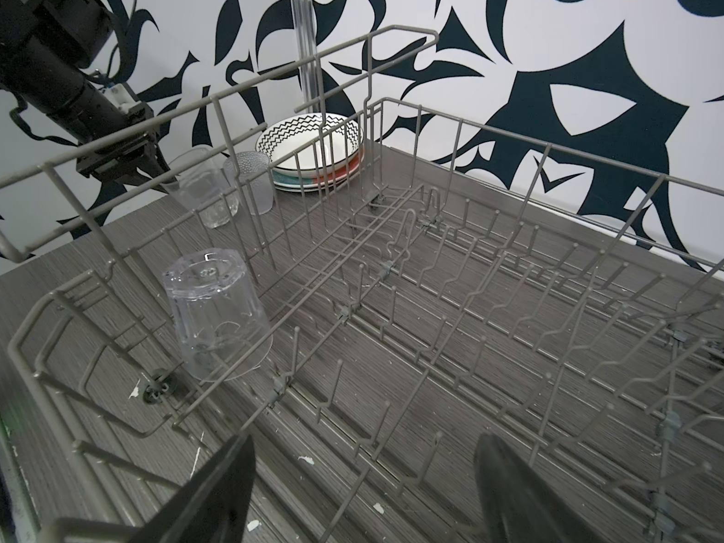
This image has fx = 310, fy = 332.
farther one between the spot at 417,302 and the spot at 555,457 - the spot at 417,302
farther one between the spot at 243,27 and the spot at 570,94 - the spot at 243,27
farther one between the spot at 25,441 and the spot at 302,514 - the spot at 25,441
camera range to the spot at 276,114 - 29.6 inches
point-to-point distance the spot at 25,441–the spot at 570,94 - 31.1 inches
